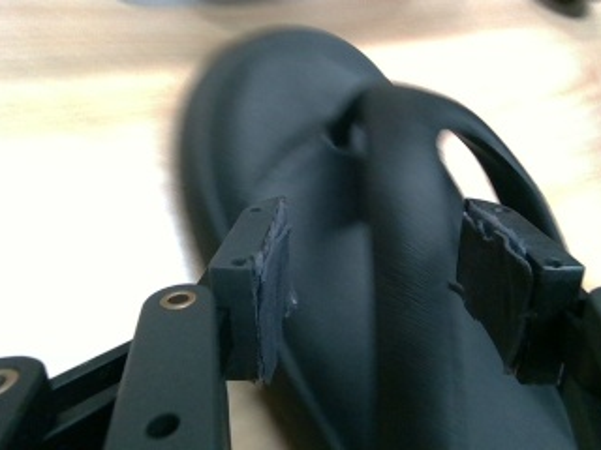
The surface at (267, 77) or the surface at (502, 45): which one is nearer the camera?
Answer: The surface at (267, 77) is closer.
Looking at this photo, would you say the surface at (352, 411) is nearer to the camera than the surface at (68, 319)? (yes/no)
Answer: Yes.
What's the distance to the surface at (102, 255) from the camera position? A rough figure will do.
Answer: It's about 14cm away.
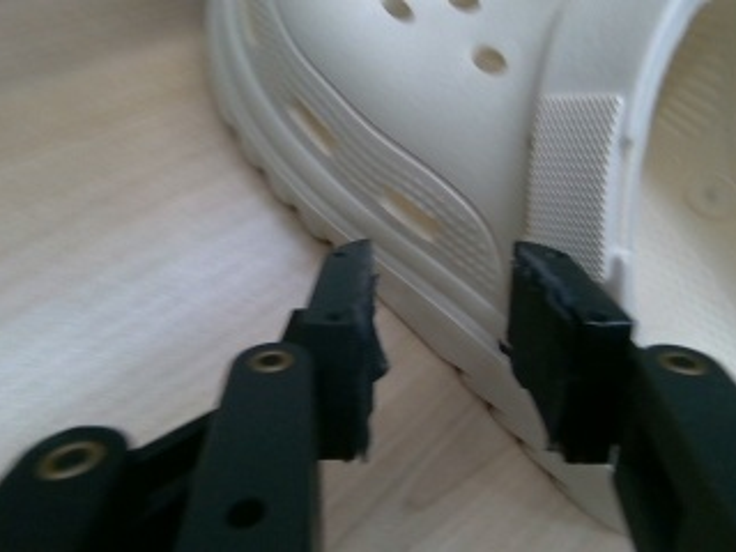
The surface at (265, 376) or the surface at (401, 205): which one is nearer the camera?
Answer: The surface at (265, 376) is closer.
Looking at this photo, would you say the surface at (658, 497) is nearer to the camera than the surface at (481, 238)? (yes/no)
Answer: Yes.
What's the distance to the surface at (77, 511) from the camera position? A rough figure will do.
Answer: It's about 5cm away.
